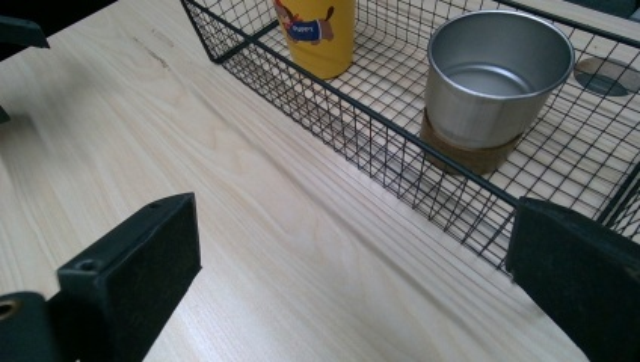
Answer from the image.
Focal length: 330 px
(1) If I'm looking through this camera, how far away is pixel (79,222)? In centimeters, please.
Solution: ~27.2 cm
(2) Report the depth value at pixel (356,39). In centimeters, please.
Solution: ~34.6 cm
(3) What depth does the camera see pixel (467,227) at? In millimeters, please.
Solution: ~224 mm
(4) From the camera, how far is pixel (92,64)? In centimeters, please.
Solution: ~39.1 cm
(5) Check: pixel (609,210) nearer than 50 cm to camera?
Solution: yes
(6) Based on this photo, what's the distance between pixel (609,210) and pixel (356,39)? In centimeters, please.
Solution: ~26.2 cm
